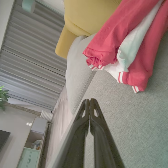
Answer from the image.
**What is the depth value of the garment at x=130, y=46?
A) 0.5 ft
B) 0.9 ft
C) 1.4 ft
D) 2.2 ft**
A) 0.5 ft

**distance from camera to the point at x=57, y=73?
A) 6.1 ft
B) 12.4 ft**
B) 12.4 ft

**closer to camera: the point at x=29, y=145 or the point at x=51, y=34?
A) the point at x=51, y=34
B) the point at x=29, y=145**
B) the point at x=29, y=145

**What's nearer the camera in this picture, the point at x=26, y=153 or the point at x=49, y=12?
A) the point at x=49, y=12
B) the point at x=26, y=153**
B) the point at x=26, y=153

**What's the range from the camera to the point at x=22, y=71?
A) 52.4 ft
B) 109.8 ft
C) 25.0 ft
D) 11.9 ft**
D) 11.9 ft

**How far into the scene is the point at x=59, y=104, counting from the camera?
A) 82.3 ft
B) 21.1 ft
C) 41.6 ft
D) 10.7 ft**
D) 10.7 ft

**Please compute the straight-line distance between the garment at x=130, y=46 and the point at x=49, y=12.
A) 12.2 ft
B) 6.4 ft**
A) 12.2 ft

